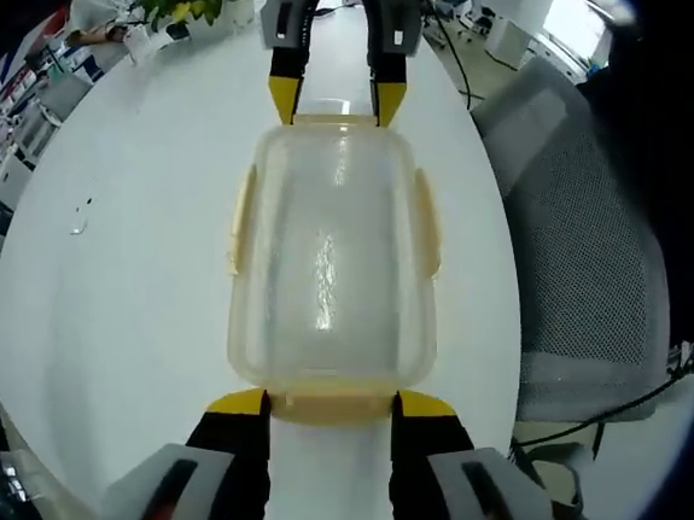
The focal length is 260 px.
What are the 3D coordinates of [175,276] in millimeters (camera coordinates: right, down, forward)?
(-170, 15, 214)

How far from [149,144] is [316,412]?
0.424 m

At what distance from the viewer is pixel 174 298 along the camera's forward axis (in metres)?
0.207

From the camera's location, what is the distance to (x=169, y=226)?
0.232 m

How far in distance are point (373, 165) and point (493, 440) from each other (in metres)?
0.282

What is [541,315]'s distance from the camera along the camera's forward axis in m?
0.222

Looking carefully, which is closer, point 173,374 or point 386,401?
point 386,401

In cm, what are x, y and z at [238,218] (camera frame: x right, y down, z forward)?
(-5.3, -2.1, 11.7)

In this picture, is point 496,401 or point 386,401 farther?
point 496,401

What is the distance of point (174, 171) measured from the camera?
0.258 meters

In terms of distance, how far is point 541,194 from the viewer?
0.832ft

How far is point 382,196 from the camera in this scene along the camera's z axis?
180mm

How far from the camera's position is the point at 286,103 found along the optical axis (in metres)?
0.149

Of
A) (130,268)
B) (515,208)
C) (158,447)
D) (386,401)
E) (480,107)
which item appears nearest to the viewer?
(386,401)

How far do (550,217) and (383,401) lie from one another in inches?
11.40

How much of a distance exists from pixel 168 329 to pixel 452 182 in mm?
342

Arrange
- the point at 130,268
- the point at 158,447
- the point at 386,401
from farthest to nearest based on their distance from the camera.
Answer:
1. the point at 130,268
2. the point at 158,447
3. the point at 386,401

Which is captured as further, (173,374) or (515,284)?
(515,284)

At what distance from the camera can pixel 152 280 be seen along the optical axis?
8.28 inches

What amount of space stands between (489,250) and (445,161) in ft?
0.398

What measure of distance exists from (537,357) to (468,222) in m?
0.172

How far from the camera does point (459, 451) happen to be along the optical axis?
0.056 meters

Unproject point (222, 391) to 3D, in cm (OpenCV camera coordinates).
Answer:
(-10.8, 11.4, 18.3)
